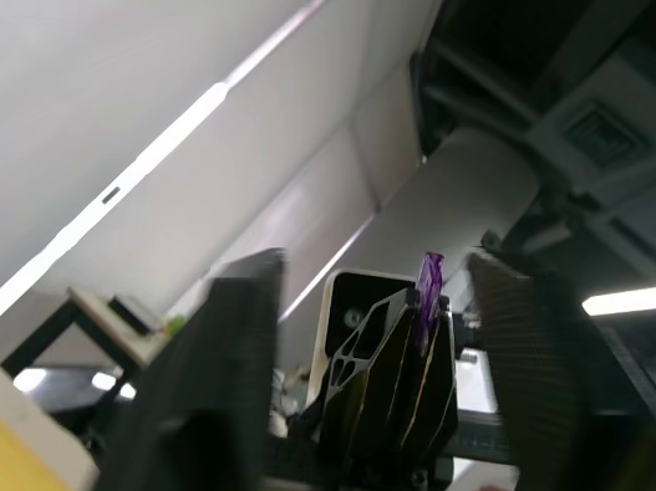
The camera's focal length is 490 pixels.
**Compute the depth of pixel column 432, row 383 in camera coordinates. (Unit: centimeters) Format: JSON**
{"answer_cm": 10.0}

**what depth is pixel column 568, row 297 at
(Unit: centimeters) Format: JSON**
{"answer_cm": 7.5}

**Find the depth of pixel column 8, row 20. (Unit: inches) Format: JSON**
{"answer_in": 33.3}

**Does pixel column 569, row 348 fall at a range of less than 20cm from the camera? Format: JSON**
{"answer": true}

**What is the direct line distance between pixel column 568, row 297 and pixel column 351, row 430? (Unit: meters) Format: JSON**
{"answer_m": 0.068}

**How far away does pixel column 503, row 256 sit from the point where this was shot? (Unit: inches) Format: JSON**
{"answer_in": 3.7}

